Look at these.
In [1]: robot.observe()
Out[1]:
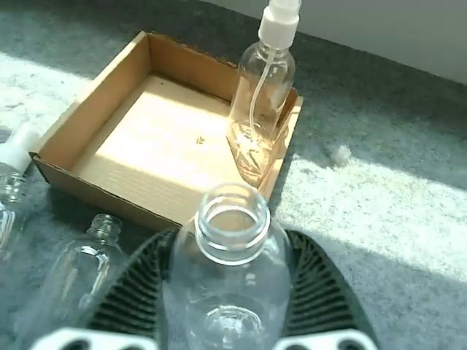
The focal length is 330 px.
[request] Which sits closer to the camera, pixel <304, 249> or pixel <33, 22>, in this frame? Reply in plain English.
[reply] Pixel <304, 249>, it seems.
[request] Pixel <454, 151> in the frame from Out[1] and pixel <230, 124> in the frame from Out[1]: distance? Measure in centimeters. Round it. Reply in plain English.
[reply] Approximately 24 cm.
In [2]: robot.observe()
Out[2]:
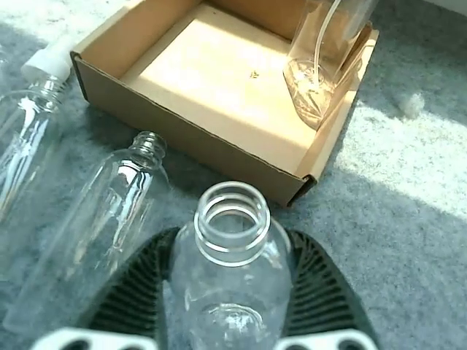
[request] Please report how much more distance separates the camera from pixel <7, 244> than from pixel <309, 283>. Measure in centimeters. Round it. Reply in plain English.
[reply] Close to 7 cm.
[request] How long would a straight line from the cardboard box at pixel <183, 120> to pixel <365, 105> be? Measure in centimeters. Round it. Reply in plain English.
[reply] Around 16 cm, point to point.
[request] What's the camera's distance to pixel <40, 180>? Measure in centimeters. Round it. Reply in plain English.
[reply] It's roughly 19 cm from the lens.
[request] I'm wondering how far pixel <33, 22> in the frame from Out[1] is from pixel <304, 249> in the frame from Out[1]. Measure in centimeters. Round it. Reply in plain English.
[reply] 36 cm
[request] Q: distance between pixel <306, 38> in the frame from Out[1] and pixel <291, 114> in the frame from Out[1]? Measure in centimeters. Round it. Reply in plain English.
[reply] Estimated: 17 cm.
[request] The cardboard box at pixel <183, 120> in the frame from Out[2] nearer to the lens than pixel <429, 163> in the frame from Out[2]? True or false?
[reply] true
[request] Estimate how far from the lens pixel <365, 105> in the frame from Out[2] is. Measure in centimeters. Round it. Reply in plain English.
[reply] Roughly 27 cm.
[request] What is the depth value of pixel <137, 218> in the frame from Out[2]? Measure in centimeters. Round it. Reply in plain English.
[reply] It's 19 cm away.
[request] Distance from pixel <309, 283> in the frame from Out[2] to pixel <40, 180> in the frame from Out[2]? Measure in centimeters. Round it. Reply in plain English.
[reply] Around 17 cm, point to point.
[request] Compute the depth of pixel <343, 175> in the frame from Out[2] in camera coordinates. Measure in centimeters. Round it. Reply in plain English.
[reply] Close to 23 cm.
